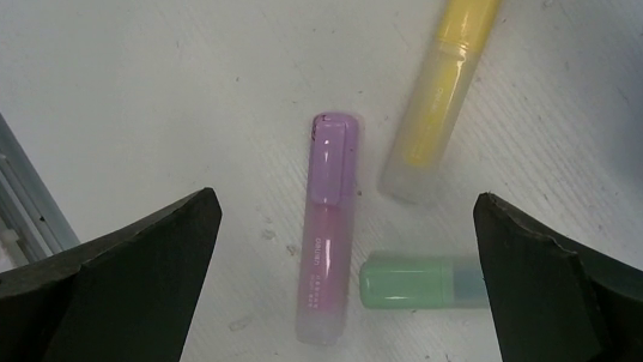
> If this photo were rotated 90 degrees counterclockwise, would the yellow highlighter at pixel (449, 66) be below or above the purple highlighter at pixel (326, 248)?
Above
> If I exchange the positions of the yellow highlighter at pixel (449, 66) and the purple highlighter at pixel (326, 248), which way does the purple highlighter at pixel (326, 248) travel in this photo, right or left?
Right
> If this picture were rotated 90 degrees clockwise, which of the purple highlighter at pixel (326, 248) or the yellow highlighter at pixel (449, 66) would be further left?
The purple highlighter
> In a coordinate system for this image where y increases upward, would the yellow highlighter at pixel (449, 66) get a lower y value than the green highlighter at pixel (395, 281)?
No
